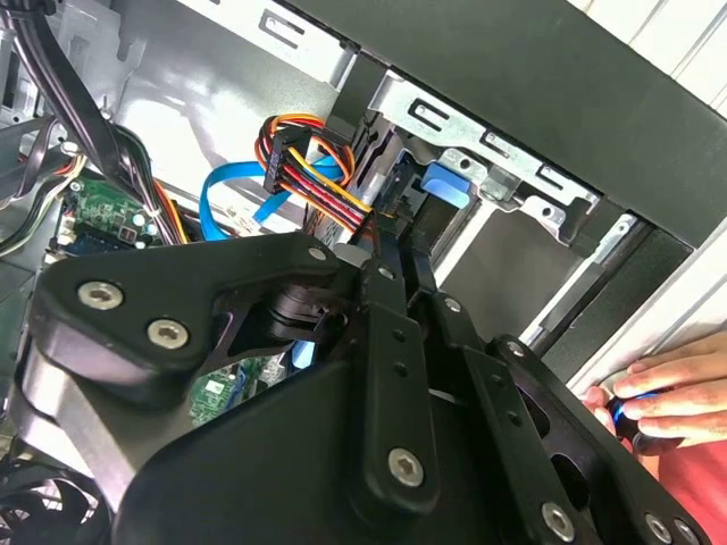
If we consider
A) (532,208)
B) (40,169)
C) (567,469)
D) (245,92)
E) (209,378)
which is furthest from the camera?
(209,378)

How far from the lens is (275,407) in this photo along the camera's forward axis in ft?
0.242

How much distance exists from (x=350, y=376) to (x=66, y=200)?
288mm

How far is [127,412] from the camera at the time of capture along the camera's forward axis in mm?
68

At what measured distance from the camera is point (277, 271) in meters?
0.100

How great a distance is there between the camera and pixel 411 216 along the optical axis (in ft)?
0.543

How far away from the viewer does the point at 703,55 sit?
0.935ft

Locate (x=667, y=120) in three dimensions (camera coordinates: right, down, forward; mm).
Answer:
(91, -44, 132)

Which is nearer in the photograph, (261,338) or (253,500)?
(253,500)

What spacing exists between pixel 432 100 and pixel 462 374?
79mm

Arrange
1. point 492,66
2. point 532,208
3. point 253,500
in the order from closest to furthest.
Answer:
point 253,500, point 492,66, point 532,208

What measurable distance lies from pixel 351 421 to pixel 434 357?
1.74 inches

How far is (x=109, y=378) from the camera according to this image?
68 millimetres

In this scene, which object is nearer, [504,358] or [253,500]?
[253,500]

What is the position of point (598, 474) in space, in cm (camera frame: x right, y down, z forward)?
(4.9, 4.3, 9.3)

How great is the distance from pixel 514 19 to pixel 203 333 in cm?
11.0

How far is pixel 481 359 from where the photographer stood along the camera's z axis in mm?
103

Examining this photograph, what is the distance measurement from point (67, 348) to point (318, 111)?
25.3 cm

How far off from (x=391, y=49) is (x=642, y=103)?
75 mm

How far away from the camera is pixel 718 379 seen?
1.175 ft

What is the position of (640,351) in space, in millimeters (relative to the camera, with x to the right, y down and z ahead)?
(254, 75, 407)

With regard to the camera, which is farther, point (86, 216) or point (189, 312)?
point (86, 216)

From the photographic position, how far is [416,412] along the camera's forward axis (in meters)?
0.076
